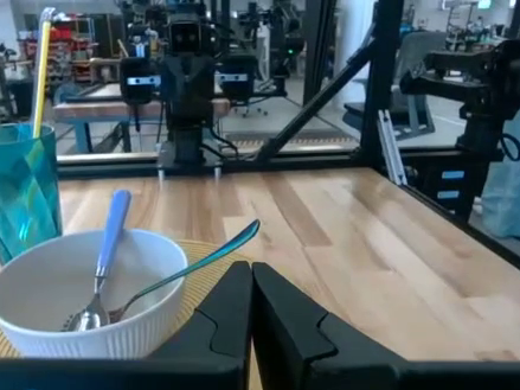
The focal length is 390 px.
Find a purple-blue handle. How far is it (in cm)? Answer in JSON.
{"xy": [121, 196], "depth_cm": 37.8}
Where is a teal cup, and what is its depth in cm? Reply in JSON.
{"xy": [8, 159], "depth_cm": 35.1}
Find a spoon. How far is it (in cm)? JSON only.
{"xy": [90, 319], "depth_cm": 32.9}
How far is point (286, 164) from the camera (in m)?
0.78
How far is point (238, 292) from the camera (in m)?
0.09
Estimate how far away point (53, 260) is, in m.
0.35
